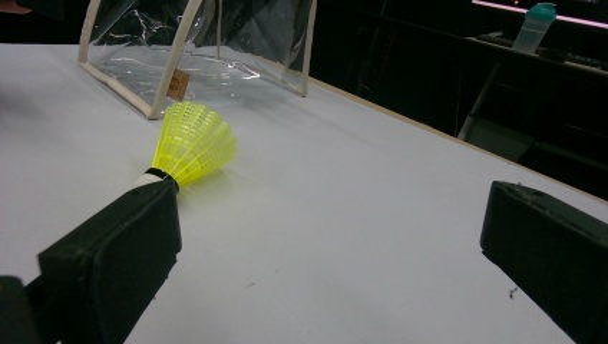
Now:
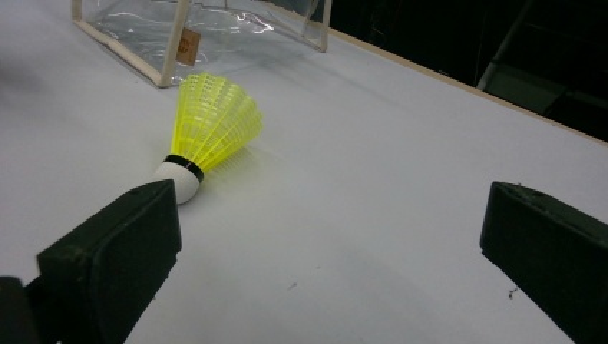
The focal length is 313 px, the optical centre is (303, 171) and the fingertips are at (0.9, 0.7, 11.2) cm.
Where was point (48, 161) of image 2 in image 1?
[37, 174]
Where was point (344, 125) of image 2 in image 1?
[316, 156]
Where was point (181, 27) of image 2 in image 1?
[173, 68]
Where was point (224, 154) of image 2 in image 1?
[199, 171]
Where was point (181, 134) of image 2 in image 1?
[162, 151]
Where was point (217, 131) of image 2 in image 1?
[193, 150]
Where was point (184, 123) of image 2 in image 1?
[165, 143]
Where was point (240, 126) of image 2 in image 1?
[215, 148]
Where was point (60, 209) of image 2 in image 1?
[44, 214]
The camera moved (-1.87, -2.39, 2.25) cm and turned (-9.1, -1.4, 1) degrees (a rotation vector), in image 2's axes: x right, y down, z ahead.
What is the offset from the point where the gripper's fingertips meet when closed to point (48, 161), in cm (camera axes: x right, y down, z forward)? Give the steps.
In image 1: (37, 174)
Lens distortion: small
Without the rotation = (37, 174) rotated by (9.1, 1.4, -1) degrees = (47, 129)
Parallax in y = 129 - 161 = -32 px
Pixels from centre = 129 - 171 = -42 px
Depth = (focal length · move down - pixels from centre · move ahead) / parallax = (313 · (-2.39) - (-42) · 2.25) / (-32) = (-748.07 - (-94.5)) / (-32) = -653.57 / (-32) = 20.4 cm
Right of the camera ≈ -16.9 cm
Down from the camera ≈ -0.7 cm
From the fingertips = (right, down, depth) - fingertips = (-16.9, -0.7, 20.4) - (0.9, 0.7, 11.2) = (-17.8, -1.4, 9.2) cm
Between the fingers? no
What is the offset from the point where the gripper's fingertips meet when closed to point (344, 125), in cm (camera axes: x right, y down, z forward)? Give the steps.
In image 1: (316, 156)
Lens distortion: small
Without the rotation = (316, 156) rotated by (9.1, 1.4, -1) degrees = (323, 105)
Parallax in x = 323 - 344 = -21 px
Pixels from centre = 323 - 303 = 20 px
Depth = (focal length · move right - pixels from centre · move ahead) / parallax = (313 · (-1.87) - 20 · 2.25) / (-21) = (-585.31 - 45) / (-21) = -630.31 / (-21) = 30.0 cm
Right of the camera = (x - centre x) · depth / focal length = (344 - 303) · 30.0 / 313 = 3.9 cm
Down from the camera = (y - centre y) · depth / focal length = (125 - 171) · 30.0 / 313 = -4.4 cm
From the fingertips = (right, down, depth) - fingertips = (3.9, -4.4, 30.0) - (0.9, 0.7, 11.2) = (3.0, -5.1, 18.8) cm
Between the fingers? no
